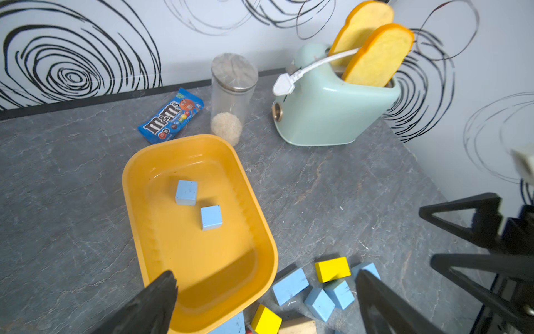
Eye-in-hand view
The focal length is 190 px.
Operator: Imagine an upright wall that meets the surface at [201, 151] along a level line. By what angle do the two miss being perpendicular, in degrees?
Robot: 83
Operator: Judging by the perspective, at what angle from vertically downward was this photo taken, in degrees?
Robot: 32
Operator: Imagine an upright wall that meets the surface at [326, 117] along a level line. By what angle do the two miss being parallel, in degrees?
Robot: 1
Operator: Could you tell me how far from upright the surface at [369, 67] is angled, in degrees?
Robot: 11
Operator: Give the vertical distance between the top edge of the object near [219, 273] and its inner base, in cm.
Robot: 6.2
